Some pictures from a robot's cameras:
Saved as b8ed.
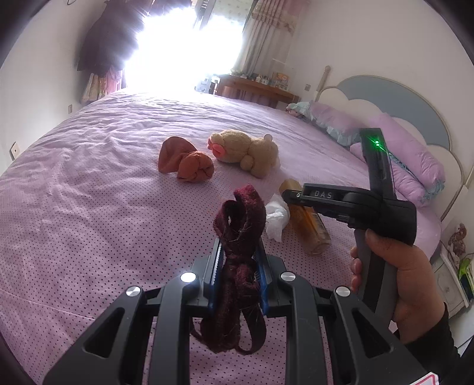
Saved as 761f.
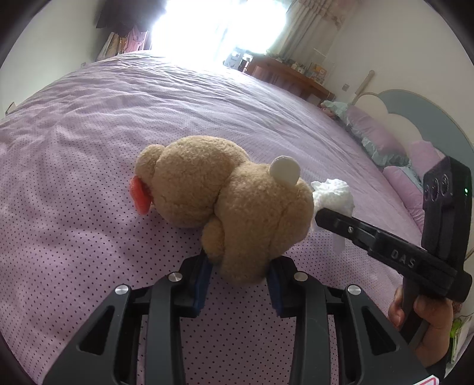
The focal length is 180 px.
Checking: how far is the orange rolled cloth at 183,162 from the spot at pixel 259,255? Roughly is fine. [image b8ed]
18 cm
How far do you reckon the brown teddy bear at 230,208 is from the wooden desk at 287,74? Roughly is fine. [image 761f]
207 cm
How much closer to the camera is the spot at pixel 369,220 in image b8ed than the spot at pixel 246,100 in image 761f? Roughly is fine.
33 cm
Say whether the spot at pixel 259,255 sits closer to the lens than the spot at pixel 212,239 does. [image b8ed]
yes
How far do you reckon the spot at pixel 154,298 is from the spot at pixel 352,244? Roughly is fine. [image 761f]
25 cm
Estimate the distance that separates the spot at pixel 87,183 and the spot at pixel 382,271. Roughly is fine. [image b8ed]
36 cm
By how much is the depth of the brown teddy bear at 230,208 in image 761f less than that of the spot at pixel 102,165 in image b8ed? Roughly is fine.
13 cm
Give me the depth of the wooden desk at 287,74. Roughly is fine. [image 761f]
158 cm
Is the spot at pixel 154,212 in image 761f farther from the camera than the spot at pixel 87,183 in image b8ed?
no
